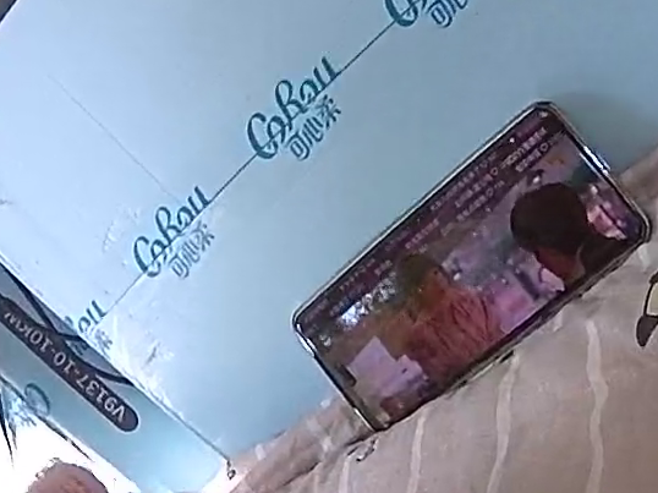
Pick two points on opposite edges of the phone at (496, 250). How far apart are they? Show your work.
Physical size ~ 16.0 cm
Edges: (336, 386), (602, 161)
Size in the image = sqrt((602 - 336)**2 + (386 - 161)**2) = 348 px
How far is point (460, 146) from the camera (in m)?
0.39
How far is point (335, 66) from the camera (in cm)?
37.8
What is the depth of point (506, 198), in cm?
38.6
